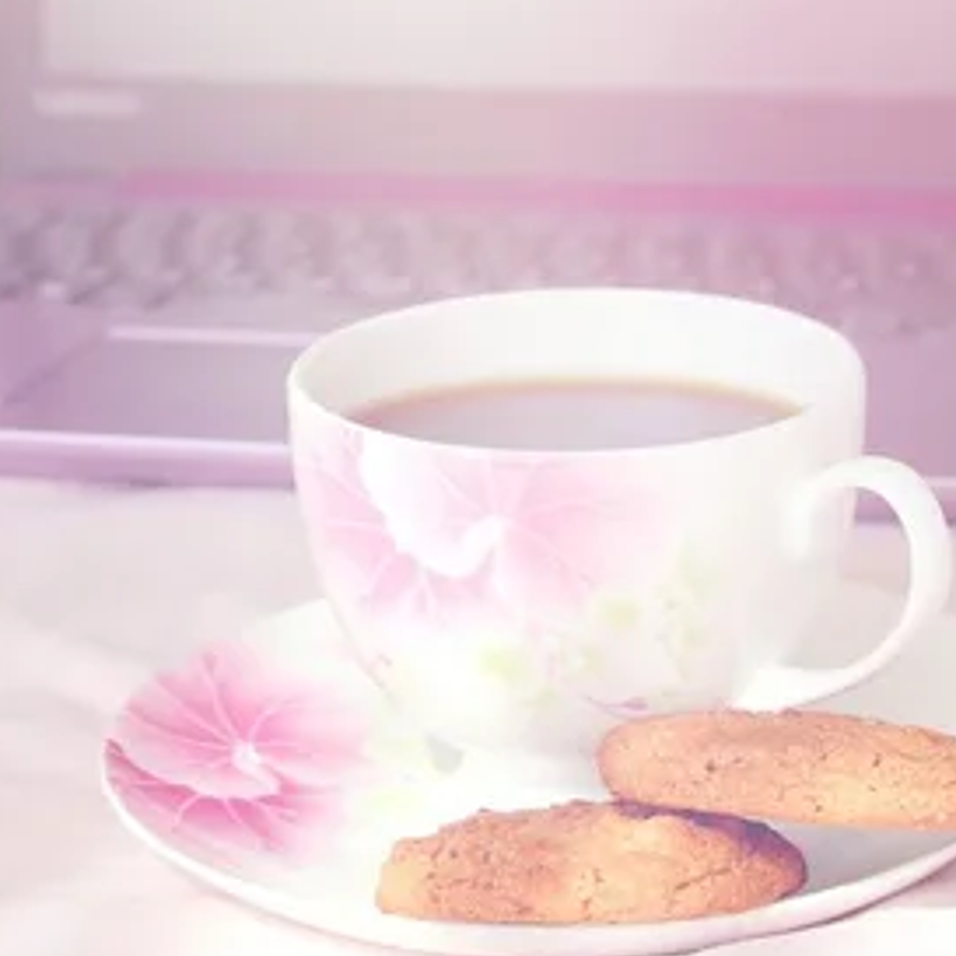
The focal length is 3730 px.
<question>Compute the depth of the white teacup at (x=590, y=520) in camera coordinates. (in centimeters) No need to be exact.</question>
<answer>About 55 centimeters.</answer>
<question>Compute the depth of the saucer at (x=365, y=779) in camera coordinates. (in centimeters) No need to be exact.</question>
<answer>About 57 centimeters.</answer>
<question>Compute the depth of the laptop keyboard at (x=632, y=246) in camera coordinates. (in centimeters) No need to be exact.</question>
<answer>About 88 centimeters.</answer>
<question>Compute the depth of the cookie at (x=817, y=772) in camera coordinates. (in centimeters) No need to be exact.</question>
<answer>About 52 centimeters.</answer>
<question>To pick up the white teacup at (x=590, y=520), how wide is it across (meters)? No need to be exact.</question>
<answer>0.10 meters</answer>
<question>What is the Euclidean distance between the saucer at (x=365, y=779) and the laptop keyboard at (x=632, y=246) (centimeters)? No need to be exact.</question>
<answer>About 32 centimeters.</answer>
